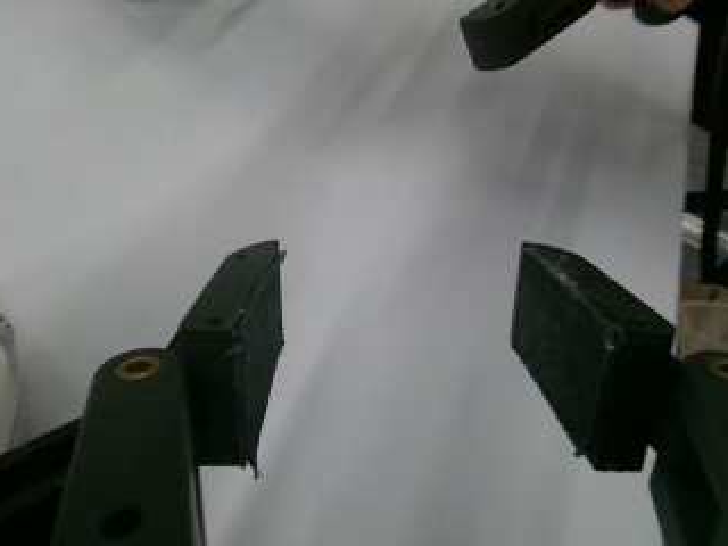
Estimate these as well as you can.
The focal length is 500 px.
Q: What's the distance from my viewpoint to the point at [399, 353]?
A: approximately 19.6 cm
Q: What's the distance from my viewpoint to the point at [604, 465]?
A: approximately 7.8 cm
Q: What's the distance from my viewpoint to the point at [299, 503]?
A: approximately 16.1 cm
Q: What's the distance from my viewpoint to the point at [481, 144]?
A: approximately 26.3 cm
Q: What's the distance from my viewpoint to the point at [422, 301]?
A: approximately 20.9 cm
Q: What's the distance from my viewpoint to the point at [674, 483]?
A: approximately 6.9 cm
